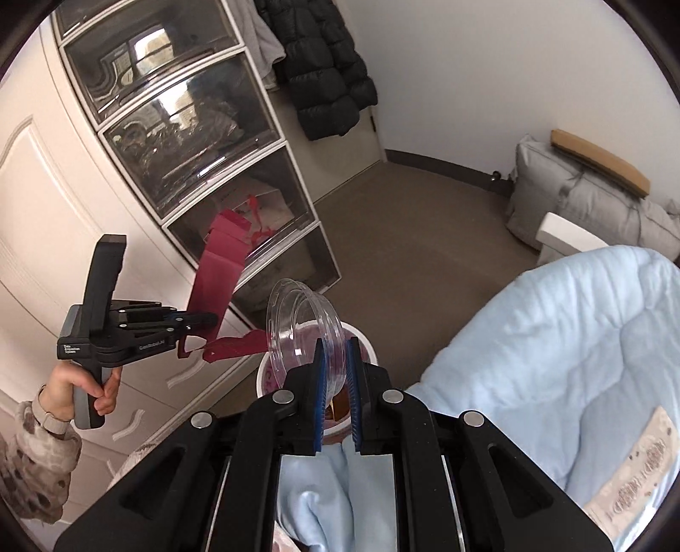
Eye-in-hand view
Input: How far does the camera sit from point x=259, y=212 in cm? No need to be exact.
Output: 74
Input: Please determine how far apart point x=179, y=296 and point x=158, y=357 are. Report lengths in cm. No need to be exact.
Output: 21
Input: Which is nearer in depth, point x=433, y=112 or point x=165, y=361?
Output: point x=165, y=361
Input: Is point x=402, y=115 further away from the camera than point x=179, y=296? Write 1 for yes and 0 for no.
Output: 1
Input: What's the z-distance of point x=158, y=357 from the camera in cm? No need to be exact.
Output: 59
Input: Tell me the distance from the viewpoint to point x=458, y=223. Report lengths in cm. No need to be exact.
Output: 102
